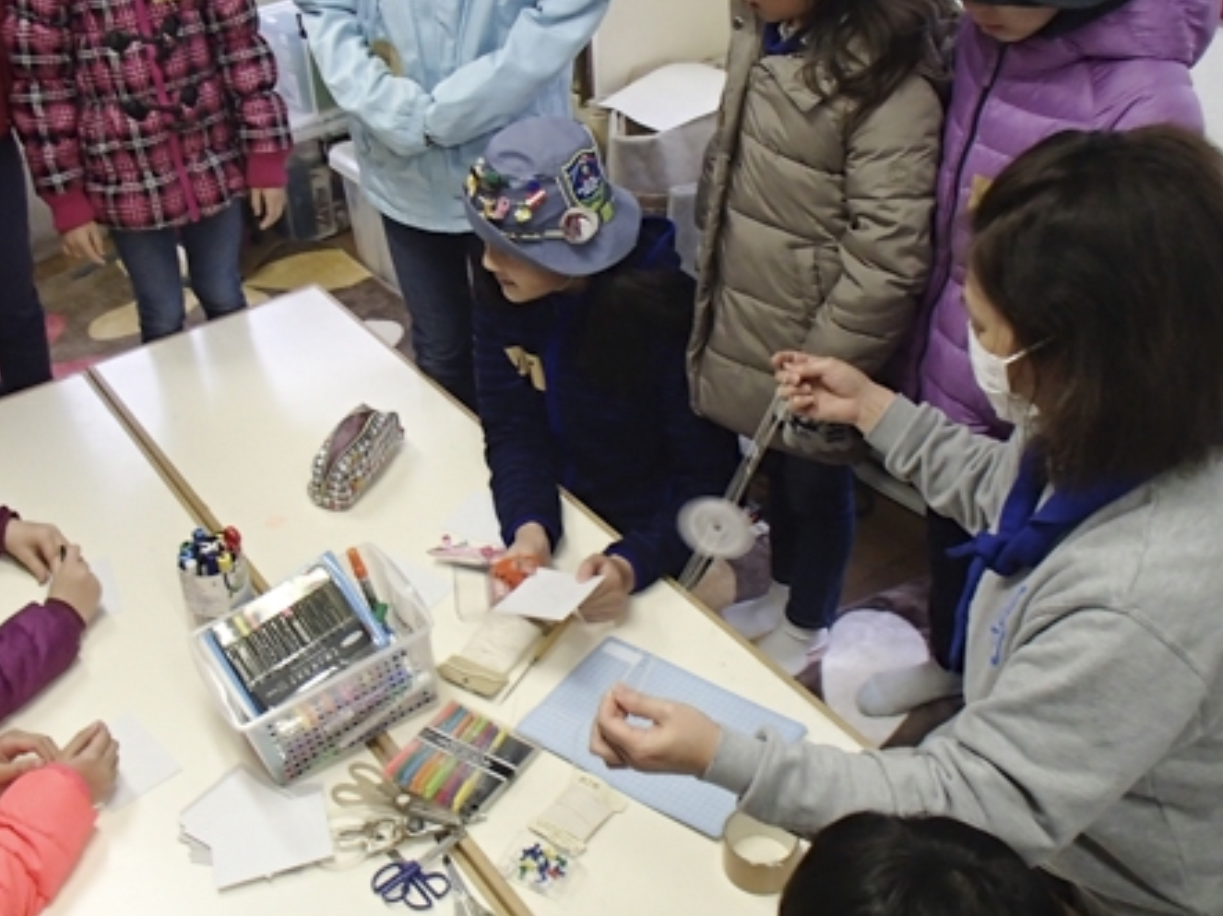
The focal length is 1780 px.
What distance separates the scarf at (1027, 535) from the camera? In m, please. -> 1.747 m
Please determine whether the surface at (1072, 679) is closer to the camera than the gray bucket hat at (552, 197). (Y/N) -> Y
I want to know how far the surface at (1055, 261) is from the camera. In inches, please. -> 63.7 in
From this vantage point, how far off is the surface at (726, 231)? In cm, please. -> 259.9 cm
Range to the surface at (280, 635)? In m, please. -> 2.061 m
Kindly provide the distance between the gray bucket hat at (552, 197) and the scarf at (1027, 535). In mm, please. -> 847 mm
